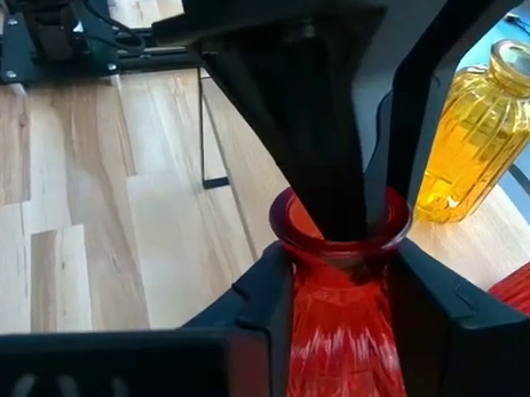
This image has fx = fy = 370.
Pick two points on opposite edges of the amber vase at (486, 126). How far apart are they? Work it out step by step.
Actual span ≈ 11.2 cm
Opposite edges: (450, 221), (519, 43)
Apparent span = √((519 − 450)² + (221 − 43)²) = 191 px
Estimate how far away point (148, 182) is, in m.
0.402
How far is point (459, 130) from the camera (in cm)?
20.3
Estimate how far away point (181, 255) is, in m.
0.360
